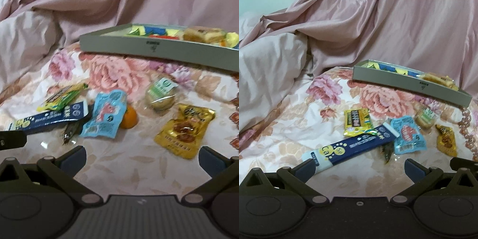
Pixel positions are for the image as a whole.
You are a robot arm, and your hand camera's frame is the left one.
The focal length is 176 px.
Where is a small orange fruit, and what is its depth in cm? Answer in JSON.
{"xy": [129, 119], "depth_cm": 26.0}
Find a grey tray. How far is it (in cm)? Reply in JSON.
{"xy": [164, 51], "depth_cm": 28.5}
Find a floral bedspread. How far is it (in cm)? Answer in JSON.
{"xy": [216, 92], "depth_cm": 28.1}
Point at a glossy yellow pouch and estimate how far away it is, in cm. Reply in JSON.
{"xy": [184, 130], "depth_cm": 24.9}
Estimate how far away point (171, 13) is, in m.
0.54
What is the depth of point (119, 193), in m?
0.18
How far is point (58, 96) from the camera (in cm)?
28.8
